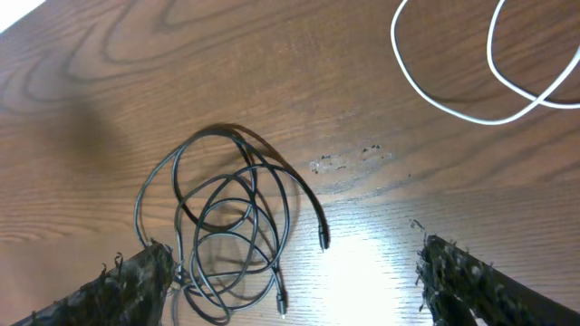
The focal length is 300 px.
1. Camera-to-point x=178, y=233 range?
around 395 mm
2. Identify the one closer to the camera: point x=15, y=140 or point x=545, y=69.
point x=545, y=69
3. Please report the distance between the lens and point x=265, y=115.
around 316 mm
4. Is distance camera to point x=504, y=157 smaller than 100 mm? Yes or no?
no
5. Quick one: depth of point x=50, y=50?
around 434 mm
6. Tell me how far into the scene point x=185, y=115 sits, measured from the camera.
around 357 mm
